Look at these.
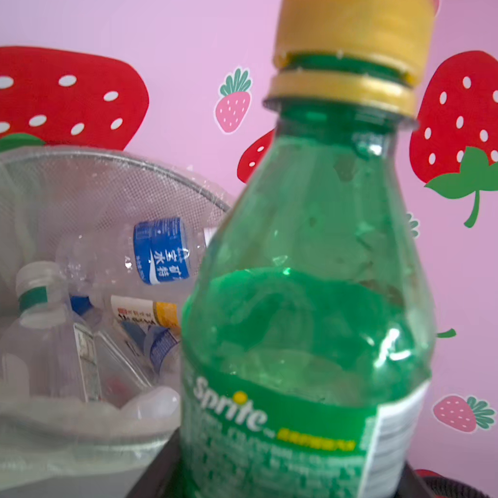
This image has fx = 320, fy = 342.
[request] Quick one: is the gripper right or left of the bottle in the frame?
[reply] right
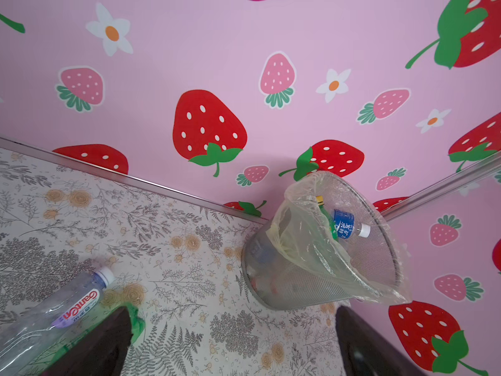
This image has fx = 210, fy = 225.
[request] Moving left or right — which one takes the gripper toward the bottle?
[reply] left
